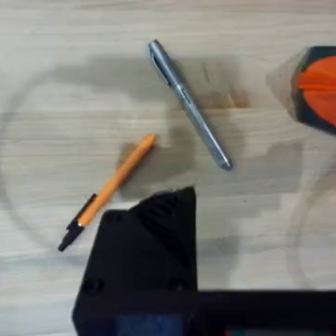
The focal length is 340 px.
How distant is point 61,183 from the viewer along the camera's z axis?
0.34 meters

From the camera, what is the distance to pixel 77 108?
32.8cm

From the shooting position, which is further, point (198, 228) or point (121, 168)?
point (198, 228)

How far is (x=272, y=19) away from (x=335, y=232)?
242mm

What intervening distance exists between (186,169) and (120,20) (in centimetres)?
15.3

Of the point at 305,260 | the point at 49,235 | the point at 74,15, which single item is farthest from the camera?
the point at 305,260

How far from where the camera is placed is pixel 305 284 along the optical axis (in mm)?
382

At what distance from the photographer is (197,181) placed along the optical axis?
0.35 metres

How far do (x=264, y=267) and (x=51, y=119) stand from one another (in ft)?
0.89

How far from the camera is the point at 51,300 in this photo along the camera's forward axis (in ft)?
1.18

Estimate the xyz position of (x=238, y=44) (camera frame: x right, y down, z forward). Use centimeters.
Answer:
(6.9, -12.1, 32.9)

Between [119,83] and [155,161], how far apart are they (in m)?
0.08

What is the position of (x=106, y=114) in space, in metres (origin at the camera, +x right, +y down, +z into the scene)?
(-0.058, -0.051, 0.331)

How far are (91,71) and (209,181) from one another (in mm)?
156

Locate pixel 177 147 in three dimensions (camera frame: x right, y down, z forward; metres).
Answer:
(0.010, -0.021, 0.341)

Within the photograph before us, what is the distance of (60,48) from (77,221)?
162 millimetres

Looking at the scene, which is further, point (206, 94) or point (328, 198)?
point (328, 198)

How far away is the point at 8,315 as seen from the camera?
0.36 m

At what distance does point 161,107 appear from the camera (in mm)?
334

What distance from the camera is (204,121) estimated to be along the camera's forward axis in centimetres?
33.2

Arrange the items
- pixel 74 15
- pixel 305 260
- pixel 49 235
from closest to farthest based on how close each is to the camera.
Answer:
1. pixel 74 15
2. pixel 49 235
3. pixel 305 260

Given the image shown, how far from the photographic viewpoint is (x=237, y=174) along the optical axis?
0.35 m

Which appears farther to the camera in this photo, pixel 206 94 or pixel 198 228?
pixel 198 228
